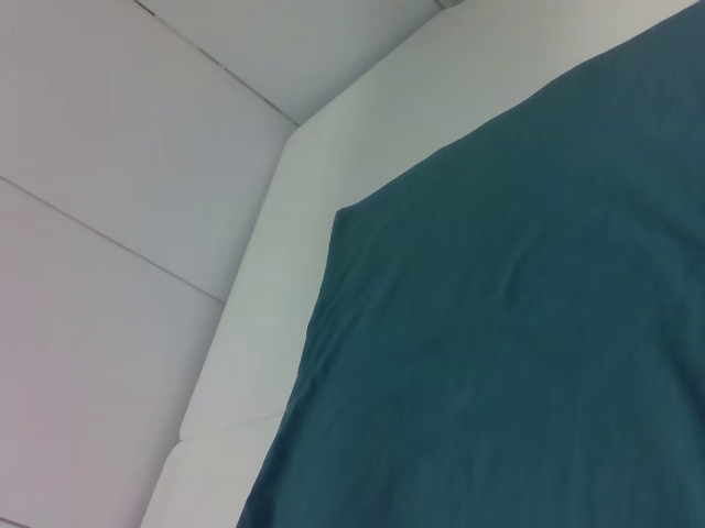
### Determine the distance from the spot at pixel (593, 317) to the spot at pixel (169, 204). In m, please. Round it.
I get 0.74 meters.

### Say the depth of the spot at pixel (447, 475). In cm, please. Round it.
Somewhere near 48 centimeters.

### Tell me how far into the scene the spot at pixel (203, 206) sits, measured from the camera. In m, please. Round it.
It's roughly 1.06 meters from the lens.

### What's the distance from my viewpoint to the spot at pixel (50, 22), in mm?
About 966 millimeters from the camera.

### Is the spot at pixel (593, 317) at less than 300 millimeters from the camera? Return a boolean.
False

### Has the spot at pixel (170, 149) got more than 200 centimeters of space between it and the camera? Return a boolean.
False

